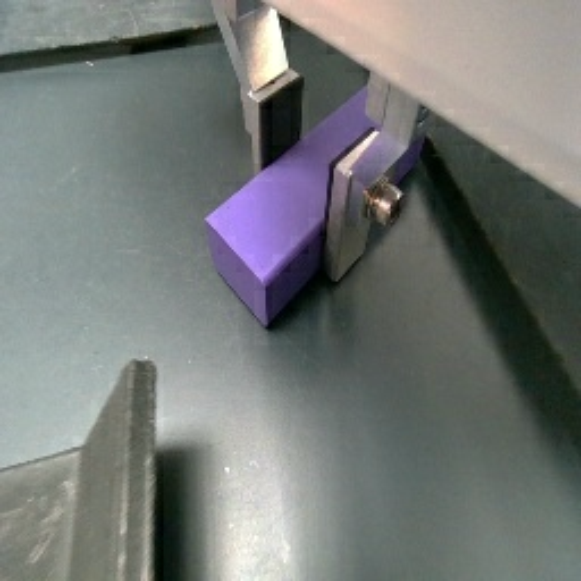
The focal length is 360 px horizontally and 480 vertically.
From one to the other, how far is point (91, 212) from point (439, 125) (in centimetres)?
16.5

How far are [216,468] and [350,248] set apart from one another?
76mm

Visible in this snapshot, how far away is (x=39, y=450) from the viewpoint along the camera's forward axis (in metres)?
0.114

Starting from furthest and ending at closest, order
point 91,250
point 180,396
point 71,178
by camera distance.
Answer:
point 71,178 > point 91,250 > point 180,396

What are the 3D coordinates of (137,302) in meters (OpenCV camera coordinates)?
(-0.058, 0.003, 0.141)

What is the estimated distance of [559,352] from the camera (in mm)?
111

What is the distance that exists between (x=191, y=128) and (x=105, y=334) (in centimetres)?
10.2

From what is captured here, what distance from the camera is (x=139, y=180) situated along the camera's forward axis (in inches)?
6.90

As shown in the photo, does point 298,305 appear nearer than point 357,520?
No

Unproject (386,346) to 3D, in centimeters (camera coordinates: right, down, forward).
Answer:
(3.7, 1.4, 12.9)

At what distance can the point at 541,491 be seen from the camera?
0.343ft

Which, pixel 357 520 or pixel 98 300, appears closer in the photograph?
pixel 357 520

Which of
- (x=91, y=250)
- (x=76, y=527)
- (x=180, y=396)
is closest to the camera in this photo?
(x=76, y=527)

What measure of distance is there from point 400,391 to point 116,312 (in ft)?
0.355

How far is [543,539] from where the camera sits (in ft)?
0.324

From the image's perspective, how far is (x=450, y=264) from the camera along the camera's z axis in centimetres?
14.6

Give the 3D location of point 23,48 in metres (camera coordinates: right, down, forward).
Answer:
(-0.165, -0.117, 0.224)

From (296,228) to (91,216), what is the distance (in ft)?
0.325

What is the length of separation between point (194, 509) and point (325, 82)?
0.187m

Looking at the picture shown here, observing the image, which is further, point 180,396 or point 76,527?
point 180,396

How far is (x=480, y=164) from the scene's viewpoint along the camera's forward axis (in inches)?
5.70

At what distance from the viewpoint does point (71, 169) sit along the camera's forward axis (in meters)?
0.181

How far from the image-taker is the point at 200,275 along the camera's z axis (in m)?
0.146
